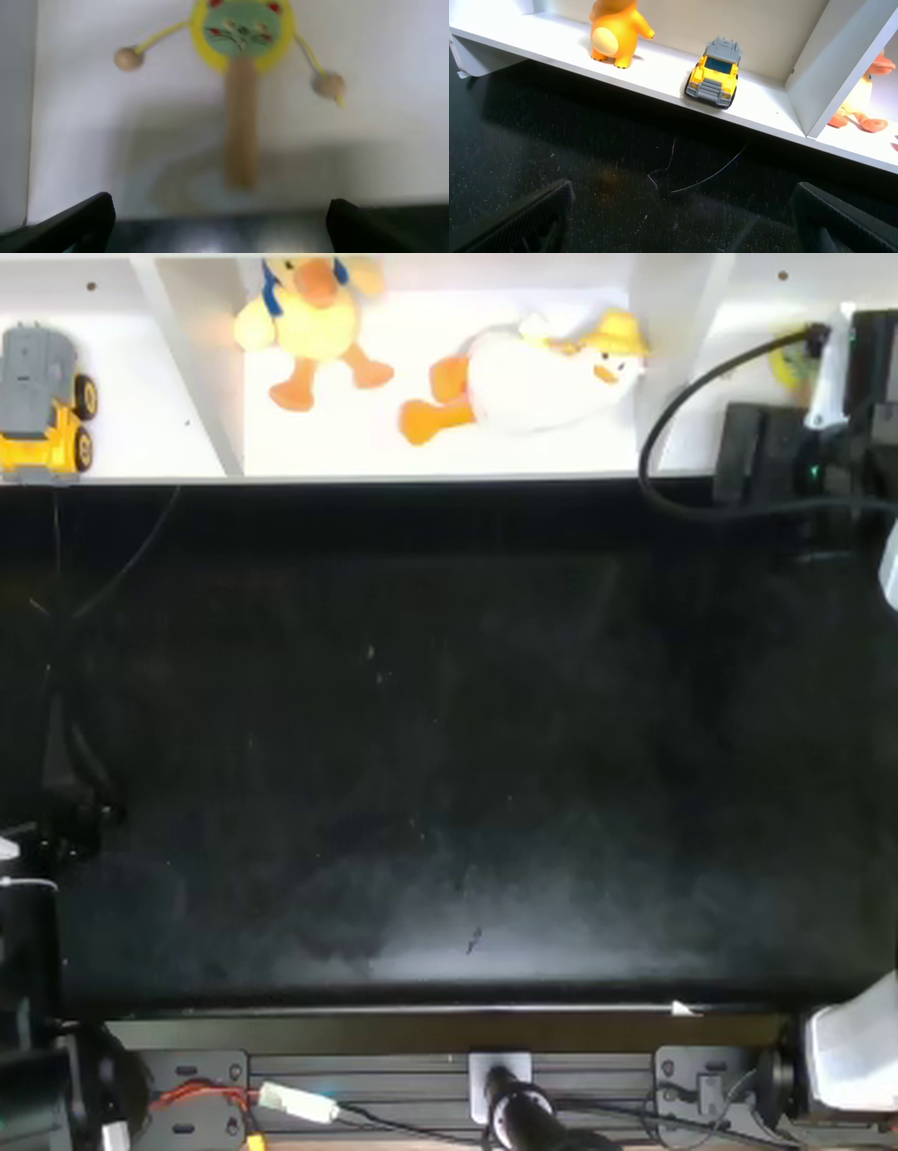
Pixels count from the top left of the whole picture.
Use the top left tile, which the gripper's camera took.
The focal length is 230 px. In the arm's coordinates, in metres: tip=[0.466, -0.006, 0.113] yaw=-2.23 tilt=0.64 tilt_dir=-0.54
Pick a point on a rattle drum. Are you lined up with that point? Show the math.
Rattle drum: pixel (240, 105)
Where the gripper would land if it went straight down: (226, 193)
Error right in the image ≈ 0.006 m
Error up in the image ≈ 0.044 m
Image right, in the arm's axes = (cos(yaw), sin(yaw)) = (cos(-2.23), sin(-2.23)) = (-0.612, -0.790)
Image up, in the arm's axes = (-sin(yaw), cos(yaw)) = (0.790, -0.612)
Move = error right × image right + error up × image up = 0.006 × (-0.612, -0.790) + 0.044 × (0.790, -0.612) = (0.031, -0.032) m
Target = tip + move = (0.466, -0.006) + (0.031, -0.032) = (0.497, -0.038) m
Length of the move = √(0.031² + (-0.032)²) = 0.045 m
Lined up (within 0.02 m)? 0.045 ≥ 0.02, so no
